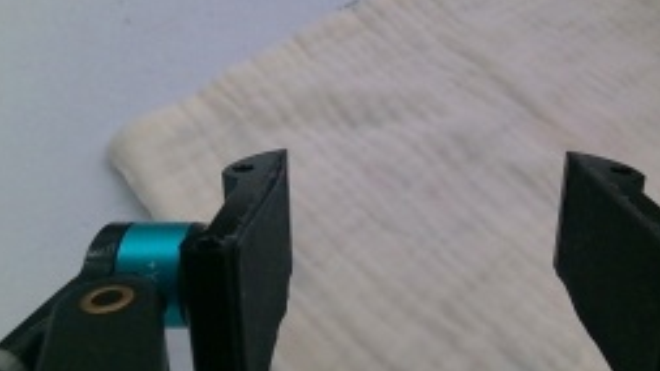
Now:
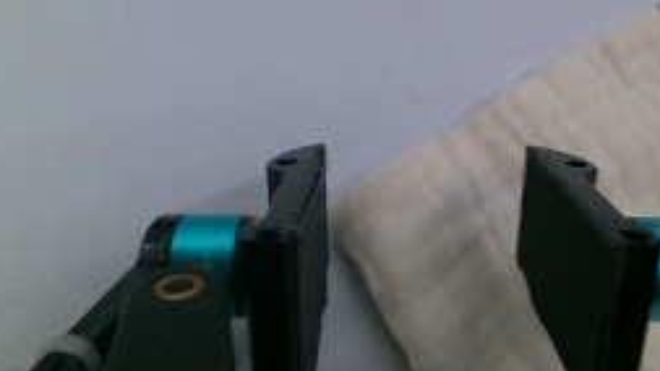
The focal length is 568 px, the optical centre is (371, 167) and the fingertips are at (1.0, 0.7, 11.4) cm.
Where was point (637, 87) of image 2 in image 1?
[317, 58]
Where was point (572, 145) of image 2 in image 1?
[266, 95]
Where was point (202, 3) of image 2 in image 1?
[21, 47]
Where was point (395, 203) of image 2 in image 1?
[146, 138]
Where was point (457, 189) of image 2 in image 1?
[186, 126]
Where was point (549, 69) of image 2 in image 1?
[255, 54]
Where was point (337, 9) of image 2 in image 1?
[116, 38]
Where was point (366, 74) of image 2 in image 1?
[132, 71]
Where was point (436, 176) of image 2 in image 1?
[172, 119]
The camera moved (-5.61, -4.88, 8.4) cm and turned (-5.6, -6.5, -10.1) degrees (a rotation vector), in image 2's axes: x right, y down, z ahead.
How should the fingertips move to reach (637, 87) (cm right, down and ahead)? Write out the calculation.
Match in image 1: (317, 58)
Lens distortion: small
Corrected for the turn = (317, 58) rotated by (5.6, 6.5, 10.1) degrees = (406, -3)
Shift in x = 406 - 637 = -231 px
Pixels from centre = 406 - 371 = 35 px
Depth = (focal length · move right - pixels from centre · move ahead) / shift = (568 · (-5.61) - 35 · 8.4) / (-231) = (-3186.48 - 294) / (-231) = -3480.48 / (-231) = 15.1 cm
Right of the camera = (x - centre x) · depth / focal length = (637 - 371) · 15.1 / 568 = 7.1 cm
Down from the camera = (y - centre y) · depth / focal length = (87 - 167) · 15.1 / 568 = -2.1 cm
From the fingertips = (right, down, depth) - fingertips = (7.1, -2.1, 15.1) - (1.0, 0.7, 11.4) = (6.1, -2.8, 3.7) cm
Between the fingers? no
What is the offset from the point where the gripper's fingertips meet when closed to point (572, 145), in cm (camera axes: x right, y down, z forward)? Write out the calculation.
Match in image 1: (266, 95)
Lens distortion: small
Corrected for the turn = (266, 95) rotated by (5.6, 6.5, 10.1) degrees = (349, 27)
Shift in x = 349 - 572 = -223 px
Pixels from centre = 349 - 371 = -22 px
Depth = (focal length · move right - pixels from centre · move ahead) / shift = (568 · (-5.61) - (-22) · 8.4) / (-223) = (-3186.48 - (-184.8)) / (-223) = -3001.68 / (-223) = 13.5 cm
Right of the camera = (x - centre x) · depth / focal length = (572 - 371) · 13.5 / 568 = 4.8 cm
Down from the camera = (y - centre y) · depth / focal length = (145 - 167) · 13.5 / 568 = -0.5 cm
From the fingertips = (right, down, depth) - fingertips = (4.8, -0.5, 13.5) - (1.0, 0.7, 11.4) = (3.8, -1.2, 2.1) cm
Between the fingers? no
